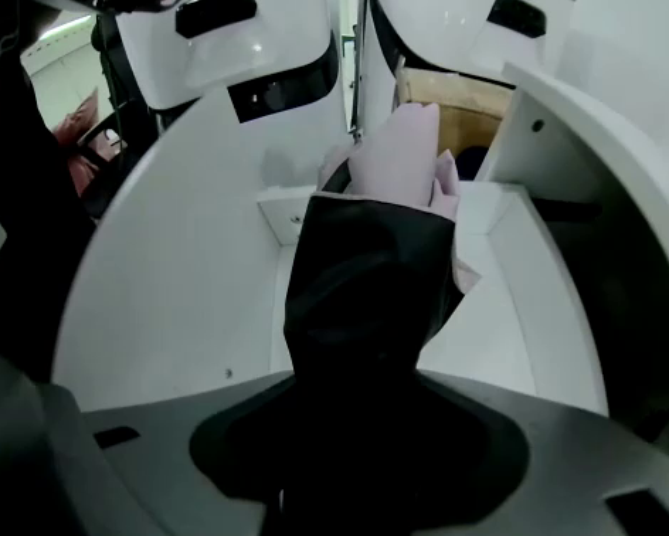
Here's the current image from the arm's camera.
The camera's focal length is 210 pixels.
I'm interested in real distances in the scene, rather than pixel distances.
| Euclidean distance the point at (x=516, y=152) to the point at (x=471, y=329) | 20.4 centimeters |
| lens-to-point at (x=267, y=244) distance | 23.5 centimeters |
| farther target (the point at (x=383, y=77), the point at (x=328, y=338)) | the point at (x=383, y=77) |
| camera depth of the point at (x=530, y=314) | 17.1 centimeters |
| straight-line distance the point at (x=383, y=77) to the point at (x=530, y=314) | 65.6 centimeters |
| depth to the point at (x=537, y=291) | 16.5 centimeters |
